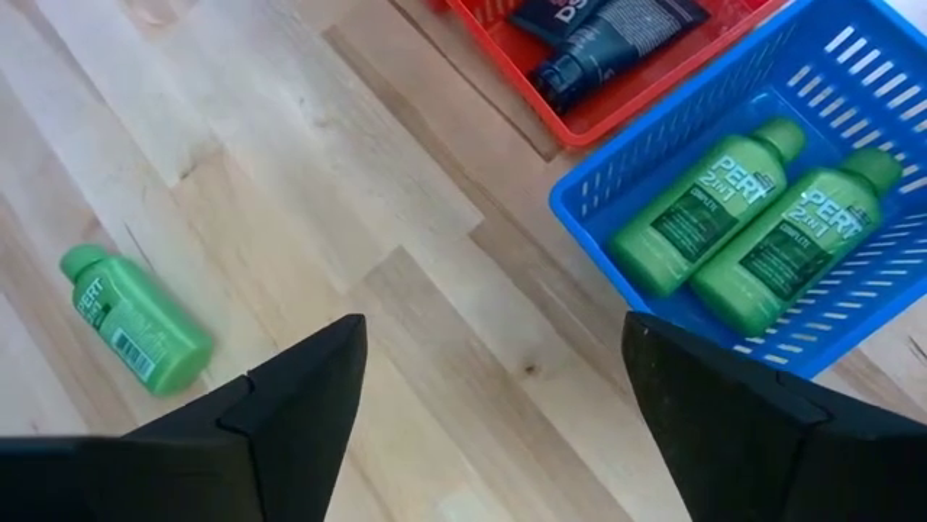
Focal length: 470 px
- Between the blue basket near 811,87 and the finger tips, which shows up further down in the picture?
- In the picture, the finger tips appear further down.
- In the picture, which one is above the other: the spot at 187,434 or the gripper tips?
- In the picture, the gripper tips are above the spot at 187,434.
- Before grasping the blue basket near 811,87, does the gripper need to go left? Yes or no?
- No.
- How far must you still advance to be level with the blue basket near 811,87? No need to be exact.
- Close to 14 cm.
